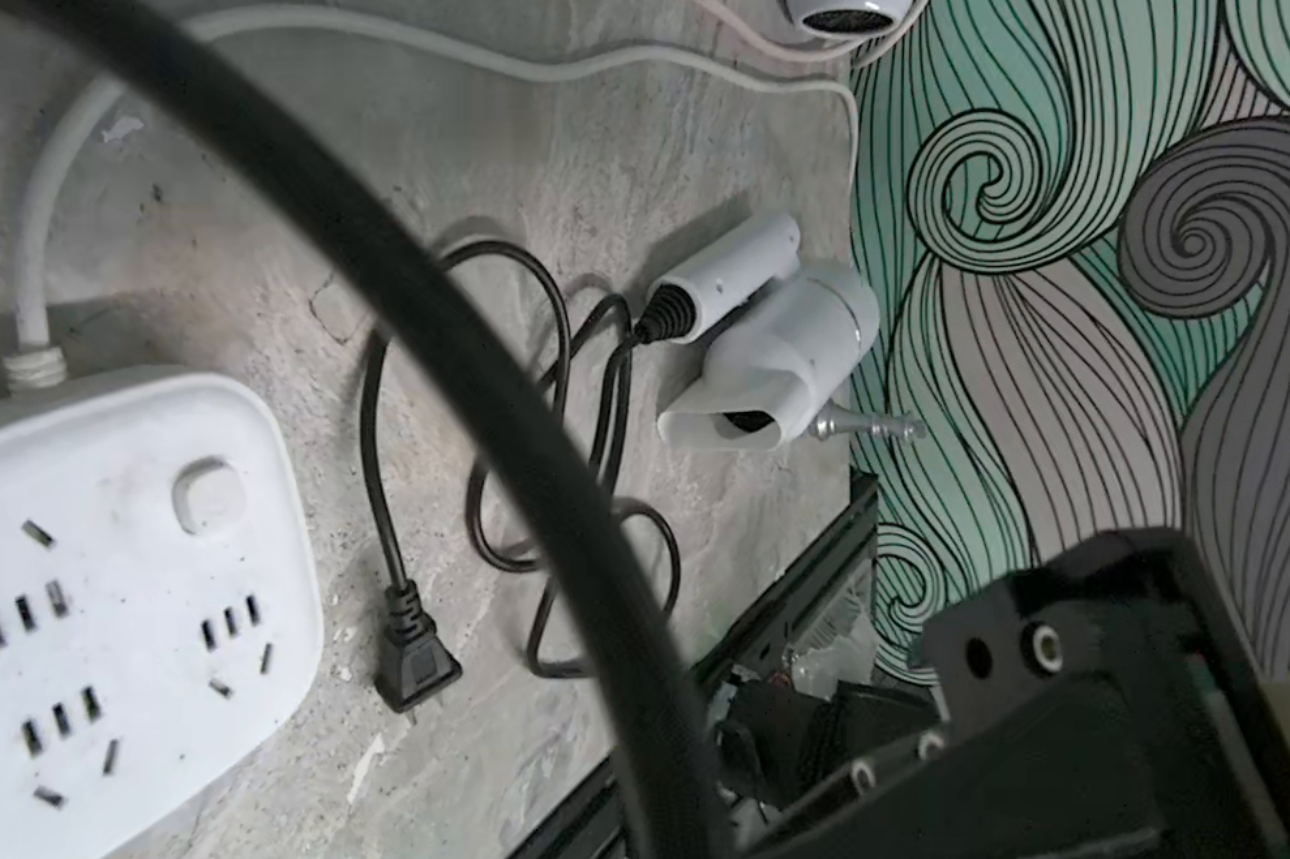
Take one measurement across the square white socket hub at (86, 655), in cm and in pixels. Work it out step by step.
Real span ≈ 10.0 cm
Endpoints: (1, 401), (144, 829)
Apparent span = √((144 − 1)² + (829 − 401)²) = 451 px
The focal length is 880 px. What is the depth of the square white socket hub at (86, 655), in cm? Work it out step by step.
Distance from the camera = focal length × real span / apparent span = 880 × 10.0 / 451 = 19.5 cm
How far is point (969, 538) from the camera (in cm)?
74.9
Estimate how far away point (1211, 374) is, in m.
0.627
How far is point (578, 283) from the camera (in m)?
0.388
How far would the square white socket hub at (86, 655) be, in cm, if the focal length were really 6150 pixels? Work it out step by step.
Distance from the camera = focal length × real span / apparent span = 6150 × 10.0 / 451 = 136.4 cm
